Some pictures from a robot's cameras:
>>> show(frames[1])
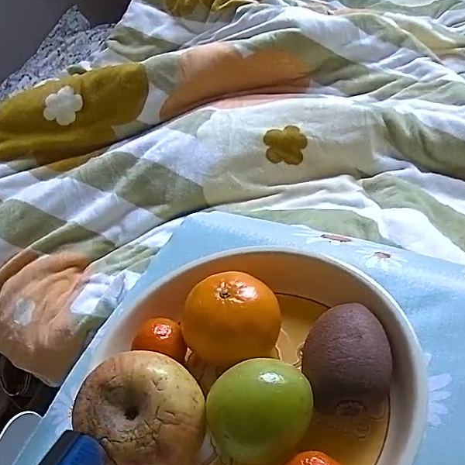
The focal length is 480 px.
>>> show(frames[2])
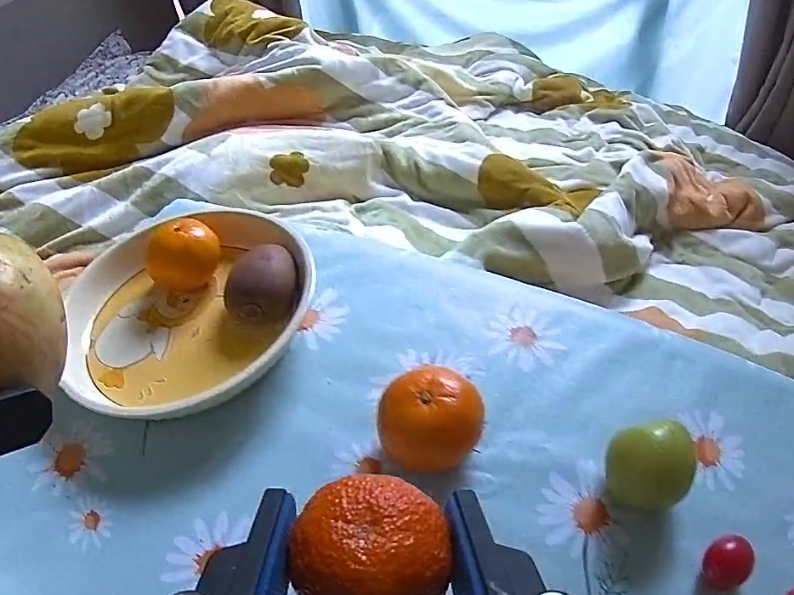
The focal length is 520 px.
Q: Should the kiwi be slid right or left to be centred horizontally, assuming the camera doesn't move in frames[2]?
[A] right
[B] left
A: A
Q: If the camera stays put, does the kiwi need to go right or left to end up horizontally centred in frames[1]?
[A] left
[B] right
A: A
